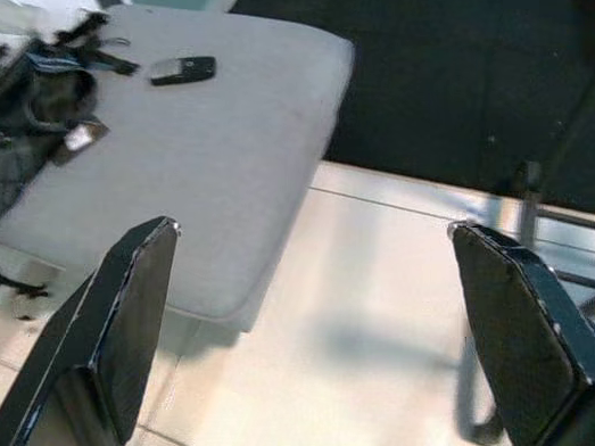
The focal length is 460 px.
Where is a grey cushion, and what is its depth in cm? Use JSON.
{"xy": [217, 155], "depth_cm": 59.7}
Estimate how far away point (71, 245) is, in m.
0.553
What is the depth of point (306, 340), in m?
0.766
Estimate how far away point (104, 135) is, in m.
0.635
